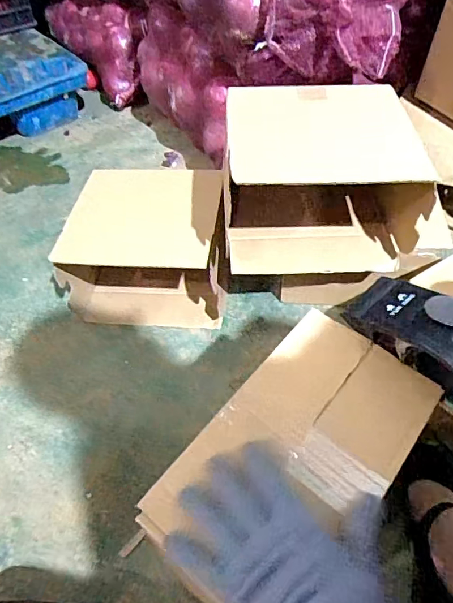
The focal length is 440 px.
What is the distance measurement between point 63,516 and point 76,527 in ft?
0.082

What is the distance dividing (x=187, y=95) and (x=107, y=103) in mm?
501

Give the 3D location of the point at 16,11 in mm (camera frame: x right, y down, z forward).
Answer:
(-731, -1011, 1537)

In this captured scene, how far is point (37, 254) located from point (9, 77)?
708 millimetres

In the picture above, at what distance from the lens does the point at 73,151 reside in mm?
1252

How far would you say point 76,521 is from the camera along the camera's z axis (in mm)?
598

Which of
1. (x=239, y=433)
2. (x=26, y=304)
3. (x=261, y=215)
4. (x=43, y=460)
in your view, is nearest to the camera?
(x=239, y=433)

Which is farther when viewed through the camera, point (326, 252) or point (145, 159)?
point (145, 159)

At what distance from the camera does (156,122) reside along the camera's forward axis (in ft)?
4.271

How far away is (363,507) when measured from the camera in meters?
0.328

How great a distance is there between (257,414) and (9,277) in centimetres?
73.6

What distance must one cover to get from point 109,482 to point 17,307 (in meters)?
0.414

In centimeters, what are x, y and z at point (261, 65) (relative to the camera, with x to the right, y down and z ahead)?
(6.4, -43.3, 81.0)

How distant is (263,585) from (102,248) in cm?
55.2

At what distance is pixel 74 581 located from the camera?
1.791 feet

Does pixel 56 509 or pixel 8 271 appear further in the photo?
pixel 8 271

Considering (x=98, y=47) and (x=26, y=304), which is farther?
(x=98, y=47)

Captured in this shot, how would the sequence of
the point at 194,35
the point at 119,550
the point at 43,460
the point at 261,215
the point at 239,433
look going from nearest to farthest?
the point at 239,433
the point at 119,550
the point at 43,460
the point at 261,215
the point at 194,35

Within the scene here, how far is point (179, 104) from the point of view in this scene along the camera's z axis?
3.385ft

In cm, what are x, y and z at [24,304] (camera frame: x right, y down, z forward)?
(-39.6, 0.5, 86.4)

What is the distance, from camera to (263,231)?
2.323 ft

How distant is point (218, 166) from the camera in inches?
37.65

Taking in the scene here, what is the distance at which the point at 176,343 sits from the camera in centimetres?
77.0
